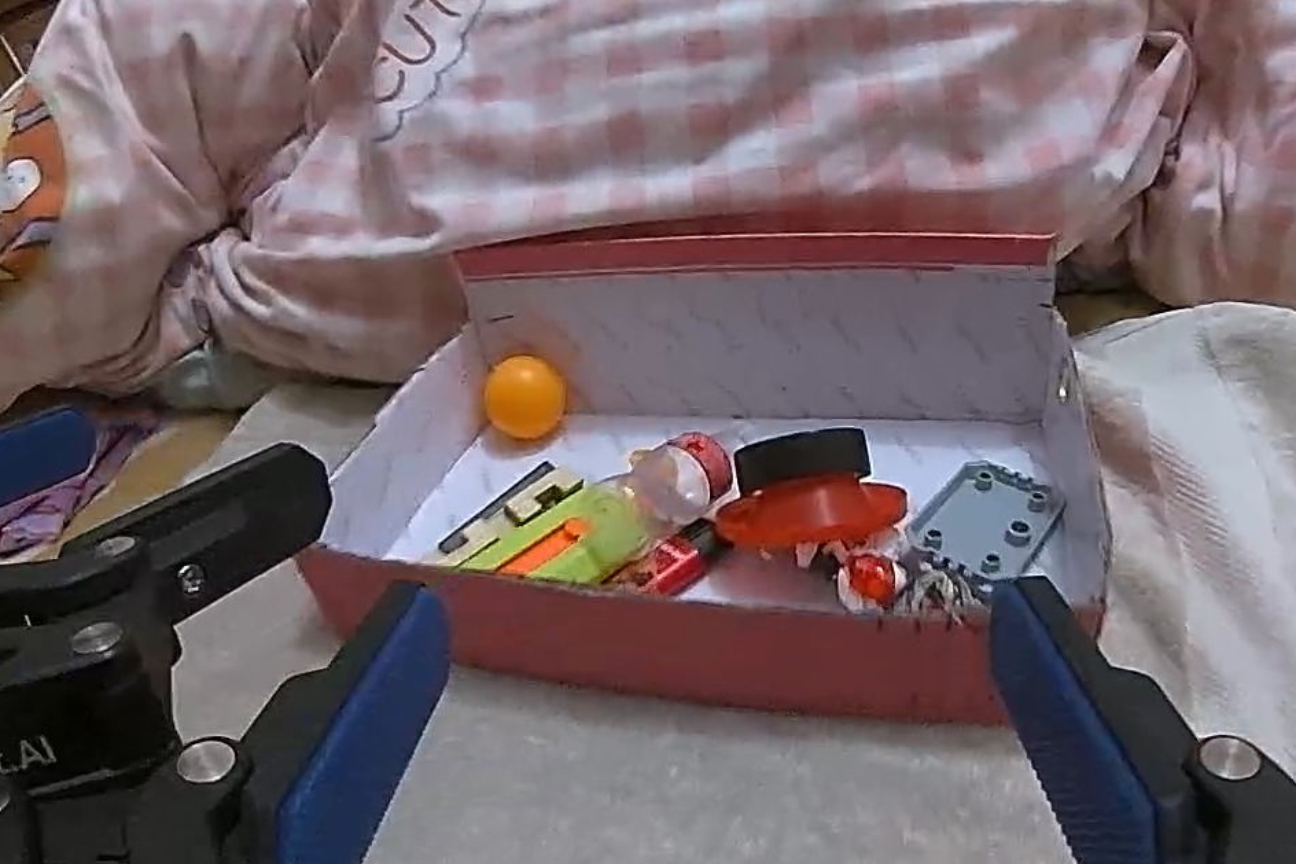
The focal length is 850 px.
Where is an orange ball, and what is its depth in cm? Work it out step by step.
Pixel: (527, 397)
Opposite edges: (525, 355), (525, 440)
Size in the image = 440 - 355 = 85 px
Physical size ~ 4.0 cm
Depth = focal length * physical size / size in the image = 850 * 4.0 / 85 = 40.0 cm
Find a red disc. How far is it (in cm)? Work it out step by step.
Pixel: (825, 508)
Opposite edges: (715, 519), (908, 502)
Size in the image = sqrt((908 - 715)**2 + (519 - 502)**2) = 194 px
Physical size ~ 6.9 cm
Depth = focal length * physical size / size in the image = 850 * 6.9 / 194 = 30.2 cm
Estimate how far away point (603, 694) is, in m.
0.264
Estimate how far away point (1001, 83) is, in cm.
34.7
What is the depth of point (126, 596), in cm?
9.0
